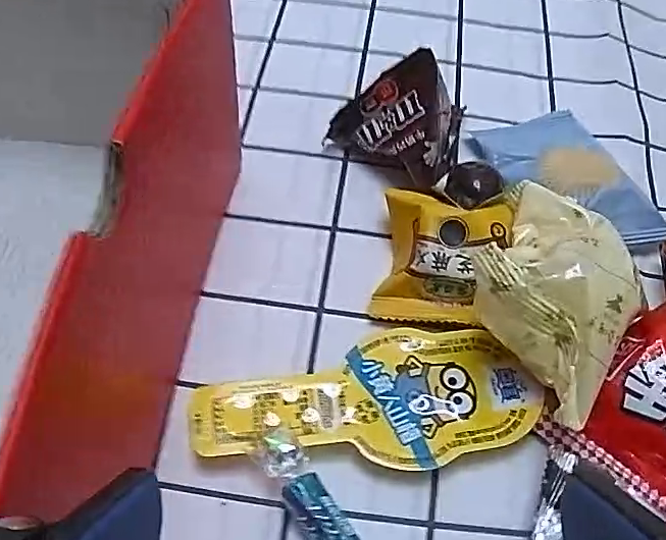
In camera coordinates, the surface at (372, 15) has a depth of 38.7 centimeters.
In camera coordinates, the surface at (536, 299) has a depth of 23.0 centimeters.
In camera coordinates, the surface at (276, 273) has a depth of 29.2 centimeters.
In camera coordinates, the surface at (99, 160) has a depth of 31.8 centimeters.
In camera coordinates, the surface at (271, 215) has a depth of 30.8 centimeters.
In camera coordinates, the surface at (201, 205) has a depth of 26.6 centimeters.
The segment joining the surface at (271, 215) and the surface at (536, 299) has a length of 12.2 centimeters.
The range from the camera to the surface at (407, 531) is 23.7 centimeters.
